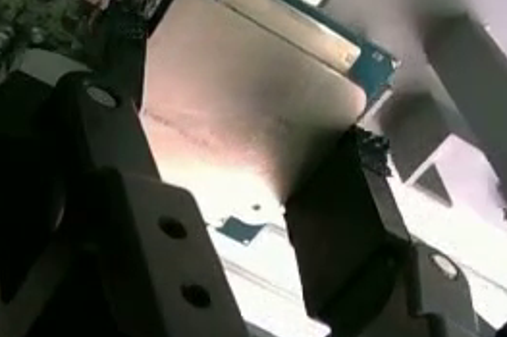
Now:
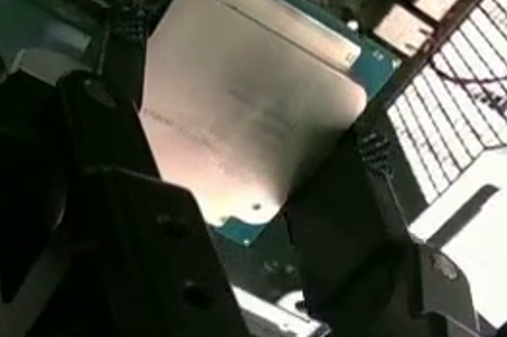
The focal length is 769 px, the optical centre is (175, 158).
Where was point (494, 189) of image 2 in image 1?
hidden
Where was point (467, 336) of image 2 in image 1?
on the gripper
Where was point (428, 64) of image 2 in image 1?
hidden
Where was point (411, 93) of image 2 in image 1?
hidden
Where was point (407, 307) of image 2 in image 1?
on the gripper
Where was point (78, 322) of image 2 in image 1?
on the gripper
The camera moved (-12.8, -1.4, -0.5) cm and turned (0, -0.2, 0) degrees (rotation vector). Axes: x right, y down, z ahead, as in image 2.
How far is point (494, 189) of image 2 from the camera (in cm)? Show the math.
Match in image 1: hidden, so can't triangulate
Depth by eye ~ 26.1 cm
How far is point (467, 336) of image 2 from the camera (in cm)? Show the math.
Match in image 1: it moves with the camera, so can't triangulate
Depth by eye ~ 9.8 cm
